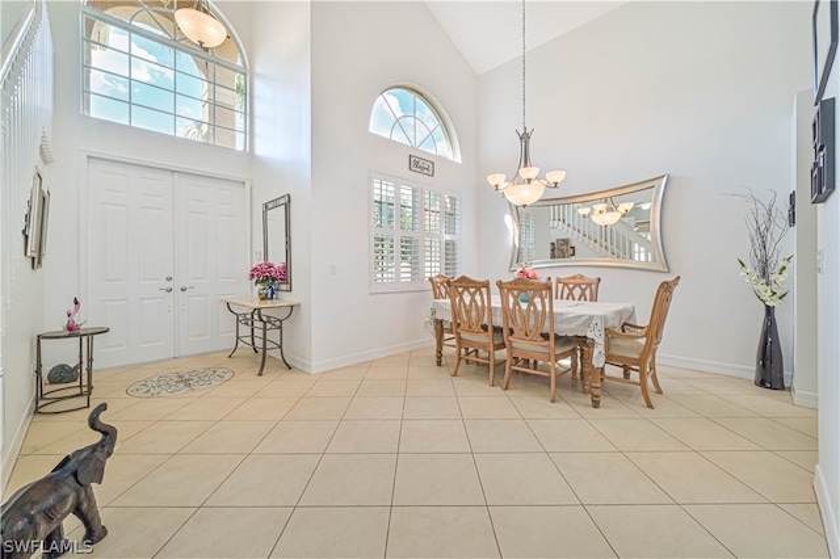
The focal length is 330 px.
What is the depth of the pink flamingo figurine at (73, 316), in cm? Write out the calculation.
Opposite edges: (77, 297), (72, 332)
True span ≈ 29.9 cm
Span in the image = √((77 - 72)² + (332 - 297)²) = 35 px
Depth = focal length × true span / span in the image = 330 × 29.9 / 35 = 281.9 cm
